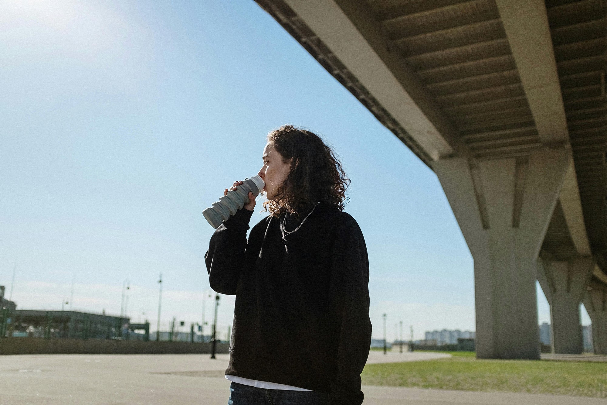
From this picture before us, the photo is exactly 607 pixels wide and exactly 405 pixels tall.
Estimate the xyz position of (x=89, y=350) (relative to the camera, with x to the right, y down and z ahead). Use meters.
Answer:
(-10.83, 7.49, 26.17)

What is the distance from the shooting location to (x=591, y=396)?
8.34 m

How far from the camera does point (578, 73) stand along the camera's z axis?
18.5 metres

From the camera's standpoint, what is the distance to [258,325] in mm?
1877

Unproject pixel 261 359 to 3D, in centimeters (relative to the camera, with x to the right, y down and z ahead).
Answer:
(-15, 56, 183)

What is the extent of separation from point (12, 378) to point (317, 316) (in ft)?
29.0

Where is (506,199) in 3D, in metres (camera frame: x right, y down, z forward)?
(10.13, -0.15, 25.77)

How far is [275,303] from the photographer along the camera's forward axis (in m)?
1.88

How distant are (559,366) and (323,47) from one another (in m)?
13.8

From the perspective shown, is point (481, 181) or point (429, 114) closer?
point (429, 114)

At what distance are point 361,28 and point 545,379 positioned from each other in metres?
10.0

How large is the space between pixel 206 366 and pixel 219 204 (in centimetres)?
1507

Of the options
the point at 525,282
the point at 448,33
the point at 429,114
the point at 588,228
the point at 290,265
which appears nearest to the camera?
the point at 290,265

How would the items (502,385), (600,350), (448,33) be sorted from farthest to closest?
(600,350) → (448,33) → (502,385)

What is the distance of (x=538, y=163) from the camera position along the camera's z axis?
80.6ft

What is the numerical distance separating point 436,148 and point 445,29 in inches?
339

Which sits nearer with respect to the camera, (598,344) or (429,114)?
(429,114)

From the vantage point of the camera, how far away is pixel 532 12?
13.4 m

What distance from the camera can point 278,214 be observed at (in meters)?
2.21

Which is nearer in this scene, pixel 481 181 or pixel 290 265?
pixel 290 265

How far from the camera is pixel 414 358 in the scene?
32938 millimetres

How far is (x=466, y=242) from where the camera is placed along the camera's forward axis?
2705 centimetres

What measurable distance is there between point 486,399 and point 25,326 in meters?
29.0
